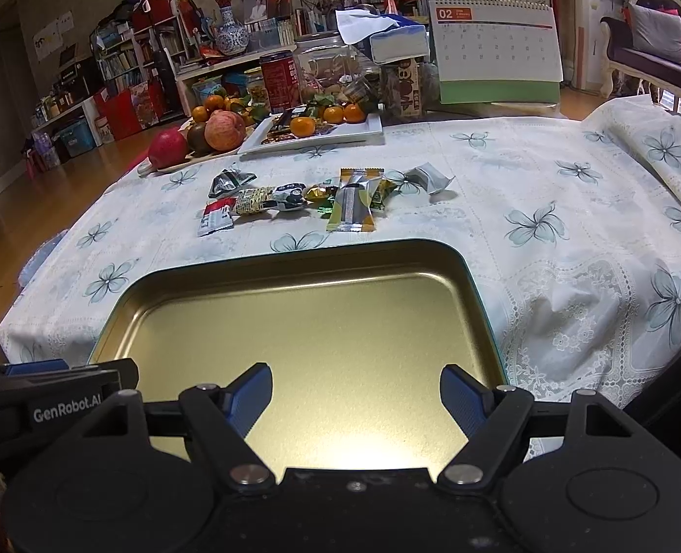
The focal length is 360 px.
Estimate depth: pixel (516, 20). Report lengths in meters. 0.503m.
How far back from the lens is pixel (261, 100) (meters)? 0.839m.
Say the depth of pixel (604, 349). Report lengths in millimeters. 254mm.
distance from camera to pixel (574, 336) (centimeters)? 25.5cm.
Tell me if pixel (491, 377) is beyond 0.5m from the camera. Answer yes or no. No.
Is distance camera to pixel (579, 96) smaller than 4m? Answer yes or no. Yes.
